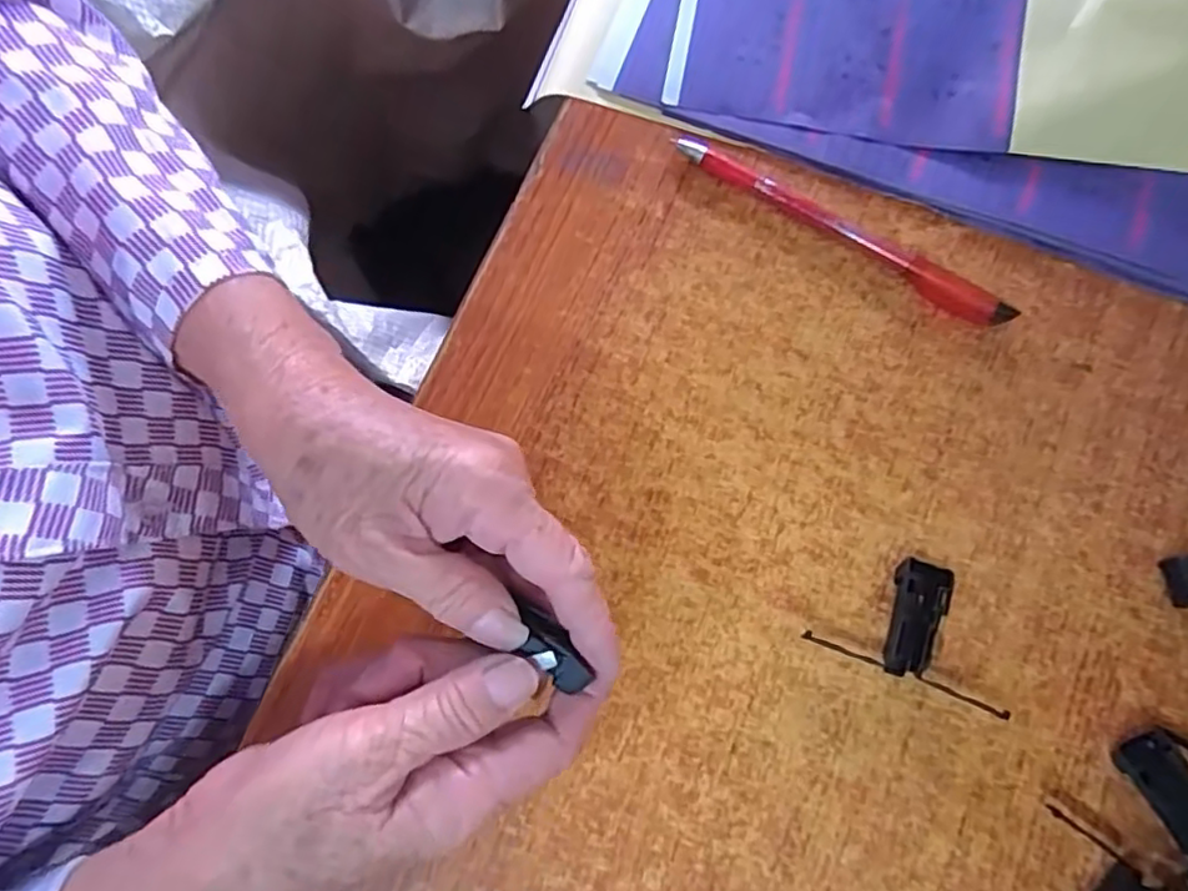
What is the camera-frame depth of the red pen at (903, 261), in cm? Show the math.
Edges: (674, 141), (1004, 321)
Actual size parallel to the image plane: about 17.9 cm
Size in pixels = sqrt((1004 - 674)^2 + (321 - 141)^2) = 376 px
Focal length: about 730 px
Distance from the camera = focal length * actual size / size in pixels = 730 * 17.9 / 376 = 34.8 cm
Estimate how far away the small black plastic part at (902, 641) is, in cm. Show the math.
Edges: (801, 633), (1010, 718)
Actual size parallel to the image plane: about 9.6 cm
Size in pixels = sqrt((1010 - 801)^2 + (718 - 633)^2) = 226 px
Distance from the camera = focal length * actual size / size in pixels = 730 * 9.6 / 226 = 31.0 cm
